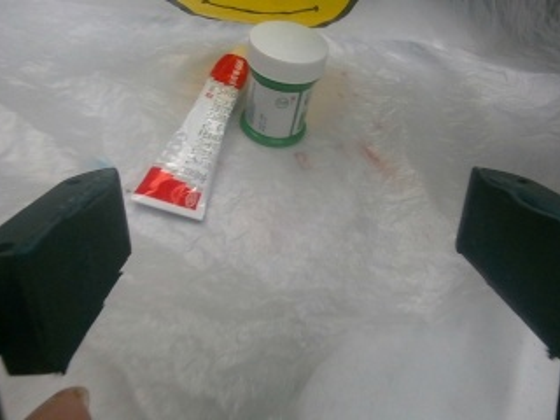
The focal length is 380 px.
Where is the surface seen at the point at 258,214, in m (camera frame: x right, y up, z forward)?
(-0.011, -0.002, 0.184)

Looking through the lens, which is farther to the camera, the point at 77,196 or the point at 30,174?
the point at 30,174

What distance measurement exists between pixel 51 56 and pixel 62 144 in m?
0.076

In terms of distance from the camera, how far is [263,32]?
189 millimetres

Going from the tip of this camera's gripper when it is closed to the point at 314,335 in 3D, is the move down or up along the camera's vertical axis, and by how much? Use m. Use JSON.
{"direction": "down", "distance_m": 0.055}

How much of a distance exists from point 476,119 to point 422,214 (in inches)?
4.42

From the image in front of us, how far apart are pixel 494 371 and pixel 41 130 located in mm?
236

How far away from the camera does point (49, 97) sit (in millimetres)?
203

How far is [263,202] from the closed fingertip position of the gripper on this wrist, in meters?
0.082

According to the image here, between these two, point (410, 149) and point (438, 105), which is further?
point (438, 105)

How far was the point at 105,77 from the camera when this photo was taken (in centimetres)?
22.2

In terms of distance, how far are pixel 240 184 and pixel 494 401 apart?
0.470 feet

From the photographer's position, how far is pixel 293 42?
188 mm

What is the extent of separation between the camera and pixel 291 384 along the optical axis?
140 millimetres

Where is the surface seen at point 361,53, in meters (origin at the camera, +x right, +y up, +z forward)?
(0.064, 0.124, 0.300)

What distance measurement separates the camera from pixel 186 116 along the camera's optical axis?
20.0 centimetres

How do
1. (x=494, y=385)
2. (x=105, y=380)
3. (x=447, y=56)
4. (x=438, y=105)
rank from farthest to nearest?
1. (x=447, y=56)
2. (x=438, y=105)
3. (x=494, y=385)
4. (x=105, y=380)

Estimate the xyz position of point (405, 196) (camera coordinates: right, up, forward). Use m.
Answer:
(0.069, 0.007, 0.210)

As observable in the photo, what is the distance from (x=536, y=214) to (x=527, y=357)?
121 millimetres

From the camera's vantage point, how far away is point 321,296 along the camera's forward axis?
0.536 ft

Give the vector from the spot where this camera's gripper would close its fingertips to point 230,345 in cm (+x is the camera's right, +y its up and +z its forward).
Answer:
(-2.2, -5.6, 3.6)

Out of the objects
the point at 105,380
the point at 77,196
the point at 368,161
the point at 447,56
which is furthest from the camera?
the point at 447,56

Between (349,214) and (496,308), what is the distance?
8.0cm

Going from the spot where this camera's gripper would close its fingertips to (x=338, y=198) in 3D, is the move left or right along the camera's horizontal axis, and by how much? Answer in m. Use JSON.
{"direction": "right", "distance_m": 0.027}

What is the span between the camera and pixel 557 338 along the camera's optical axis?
71mm

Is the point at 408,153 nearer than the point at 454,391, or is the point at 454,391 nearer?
the point at 454,391

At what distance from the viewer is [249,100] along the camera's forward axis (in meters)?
0.207
